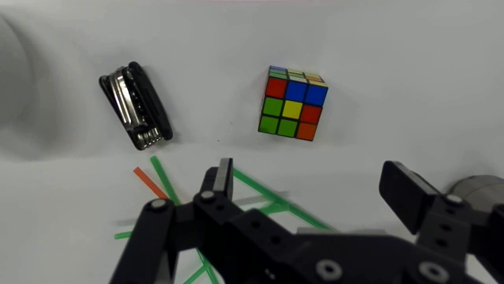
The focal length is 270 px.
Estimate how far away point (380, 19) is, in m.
0.254
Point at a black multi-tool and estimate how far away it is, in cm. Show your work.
Pixel: (136, 104)
Edge pixels: (117, 69), (156, 142)
Apparent size = sqrt((156 - 117)^2 + (142 - 69)^2) = 83 px
Actual size: about 8.5 cm
Distance from the camera = focal length * actual size / apparent size = 270 * 8.5 / 83 = 27.7 cm
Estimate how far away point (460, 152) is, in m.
0.304
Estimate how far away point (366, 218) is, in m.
0.351
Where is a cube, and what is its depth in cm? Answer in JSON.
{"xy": [293, 106], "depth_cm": 24.2}
